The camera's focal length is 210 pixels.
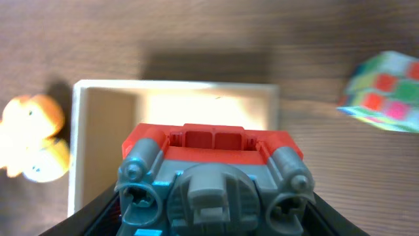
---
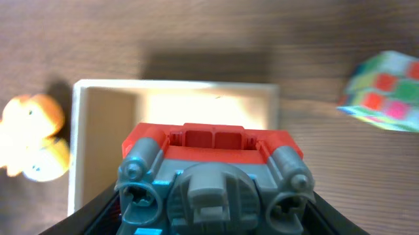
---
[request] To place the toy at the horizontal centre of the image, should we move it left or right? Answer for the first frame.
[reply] right
